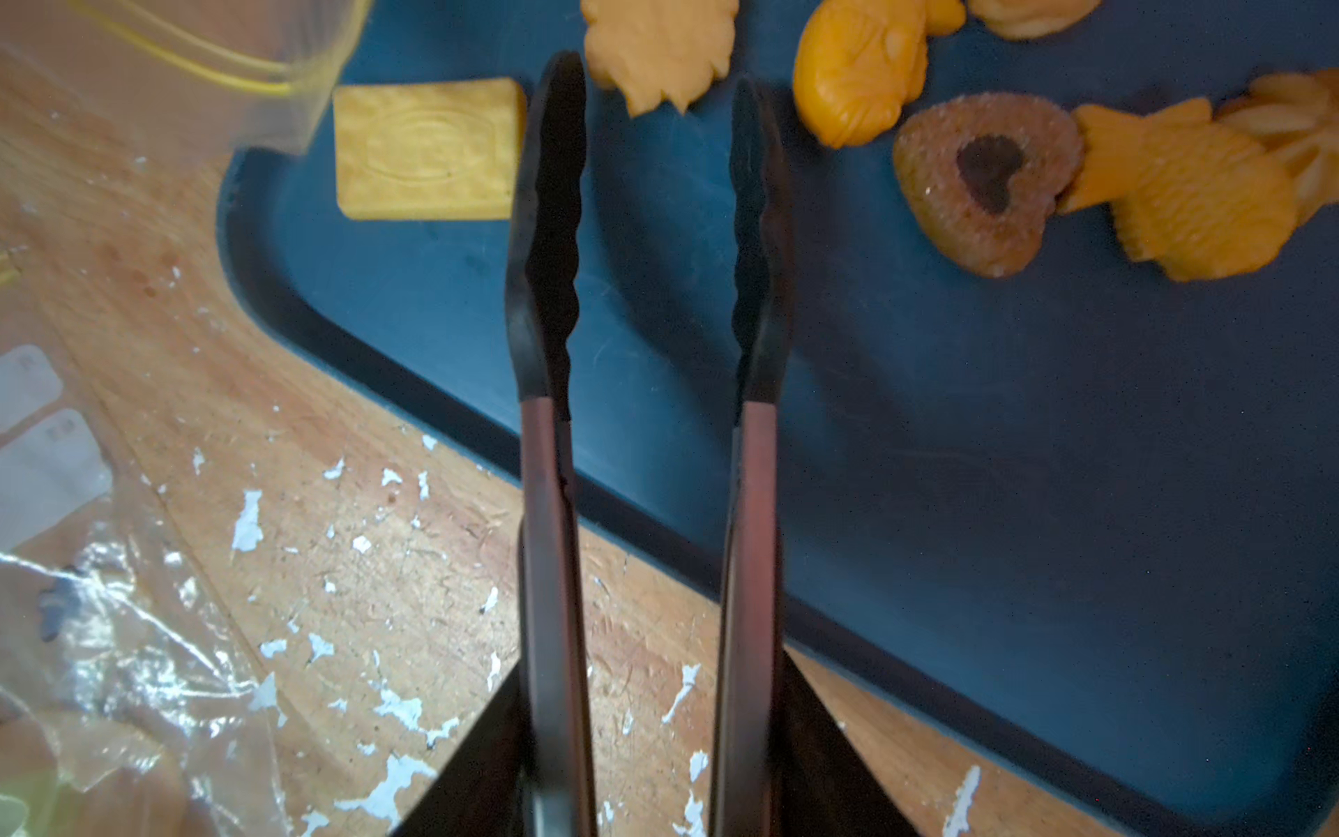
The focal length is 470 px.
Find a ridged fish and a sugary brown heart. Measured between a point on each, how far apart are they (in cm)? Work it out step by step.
Ridged fish: pixel (1188, 210), depth ~ 13.2 cm
Sugary brown heart: pixel (985, 181), depth ~ 13.6 cm
Difference across the image ~ 5.6 cm
Depth difference = 13.6 - 13.2 = 0.4 cm
Total distance = sqrt(difference across the image**2 + depth difference**2) = sqrt(5.6**2 + 0.4**2) = 5.6 cm
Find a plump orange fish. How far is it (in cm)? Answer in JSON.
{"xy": [858, 69], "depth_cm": 12.9}
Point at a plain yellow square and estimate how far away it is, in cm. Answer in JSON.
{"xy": [428, 148], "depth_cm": 13.7}
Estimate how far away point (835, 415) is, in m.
0.149
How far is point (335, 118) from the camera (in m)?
0.137
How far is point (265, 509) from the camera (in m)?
0.154
